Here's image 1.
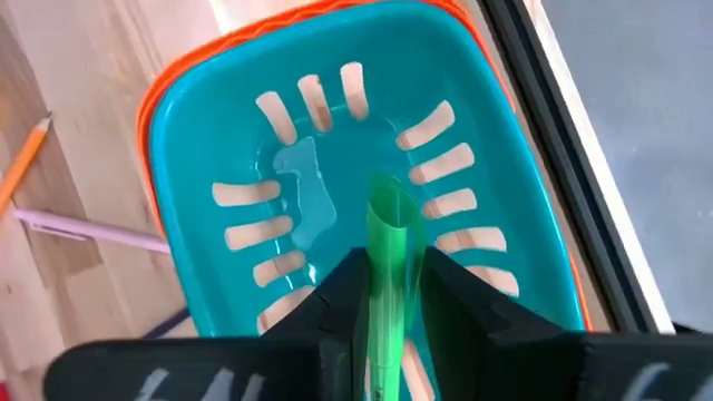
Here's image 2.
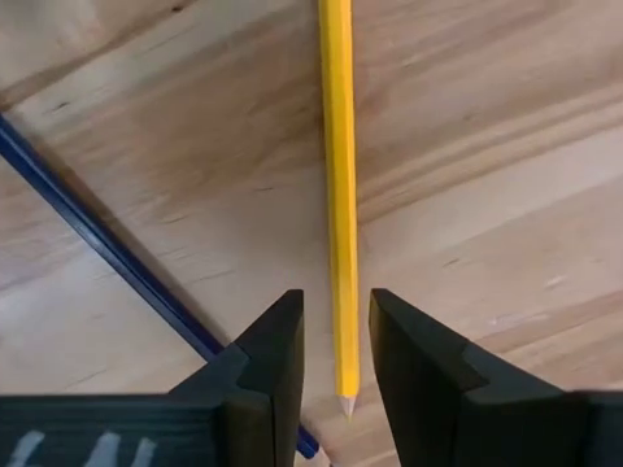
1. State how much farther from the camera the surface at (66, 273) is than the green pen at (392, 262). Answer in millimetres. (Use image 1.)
151mm
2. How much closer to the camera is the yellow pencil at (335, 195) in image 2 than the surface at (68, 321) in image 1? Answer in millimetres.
135mm
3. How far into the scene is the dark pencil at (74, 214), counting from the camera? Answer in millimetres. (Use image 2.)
117mm
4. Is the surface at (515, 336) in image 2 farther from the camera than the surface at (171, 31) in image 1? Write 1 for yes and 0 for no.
0
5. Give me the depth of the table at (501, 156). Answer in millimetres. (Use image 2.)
118mm
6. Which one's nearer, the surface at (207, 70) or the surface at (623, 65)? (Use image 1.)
the surface at (207, 70)
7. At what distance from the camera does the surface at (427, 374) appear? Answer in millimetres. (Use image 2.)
70mm
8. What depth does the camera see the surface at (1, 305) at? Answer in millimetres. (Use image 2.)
129mm
